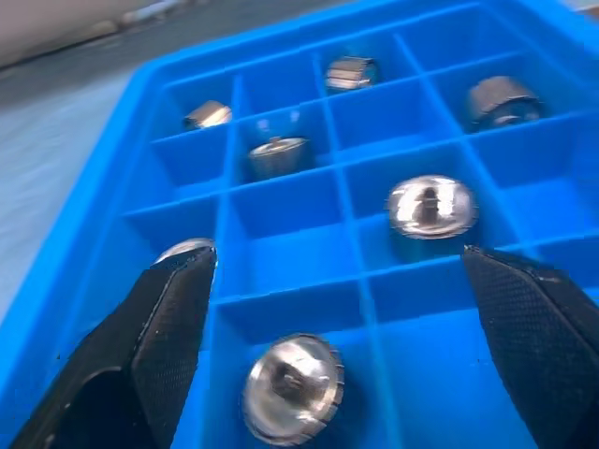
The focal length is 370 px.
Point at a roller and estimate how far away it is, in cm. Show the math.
Pixel: (293, 386)
Edge pixels: (243, 390), (343, 390)
Apparent span = 343 - 243 = 100 px
Physical span ~ 3.1 cm
Distance = focal length * physical span / apparent span = 370 * 3.1 / 100 = 11.5 cm
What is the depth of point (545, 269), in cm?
7.5
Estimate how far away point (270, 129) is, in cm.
19.8
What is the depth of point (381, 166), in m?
0.157
